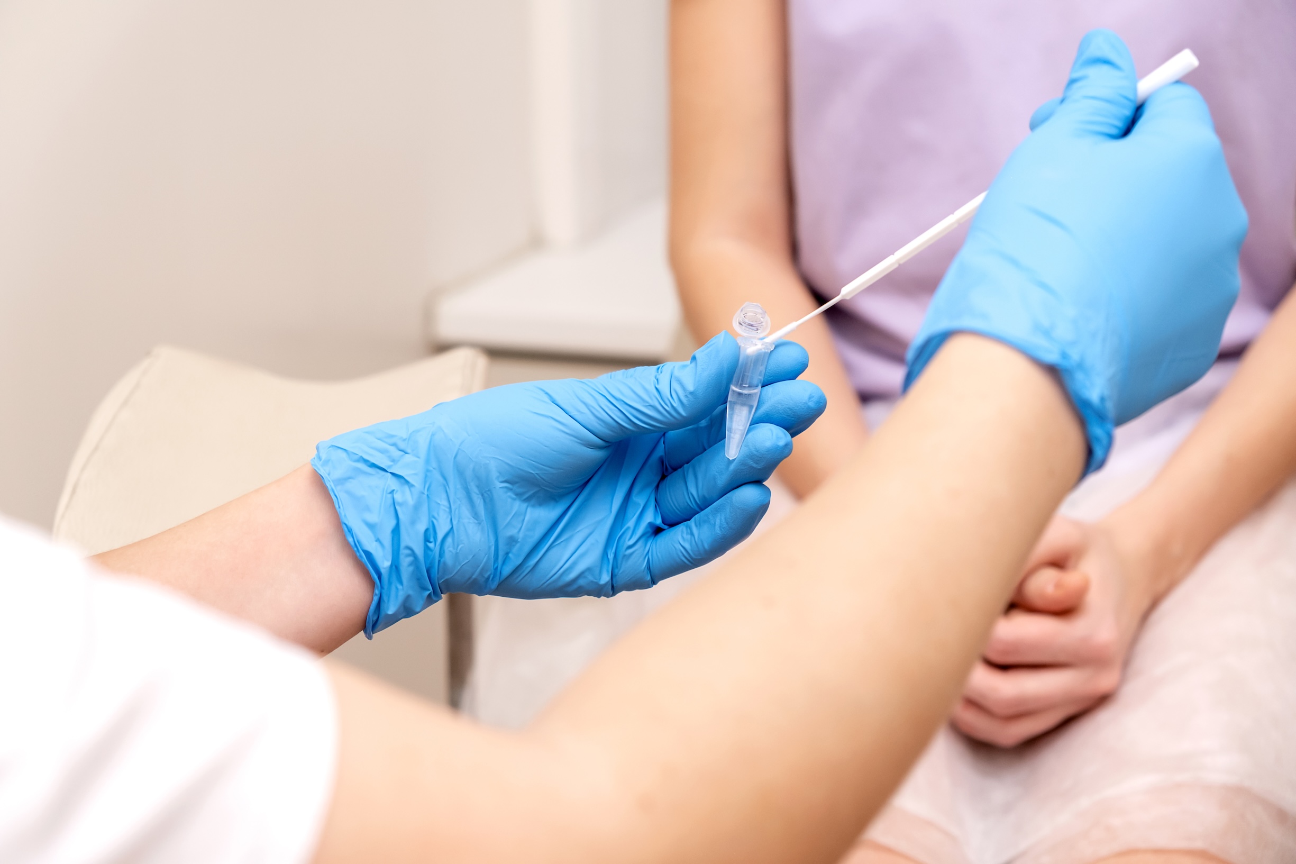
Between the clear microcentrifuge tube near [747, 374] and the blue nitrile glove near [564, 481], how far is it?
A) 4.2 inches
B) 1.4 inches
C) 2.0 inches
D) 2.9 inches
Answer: D
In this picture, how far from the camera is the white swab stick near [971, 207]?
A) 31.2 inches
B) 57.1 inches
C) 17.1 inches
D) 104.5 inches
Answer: C
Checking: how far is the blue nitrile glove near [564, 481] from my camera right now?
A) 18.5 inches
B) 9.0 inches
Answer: A
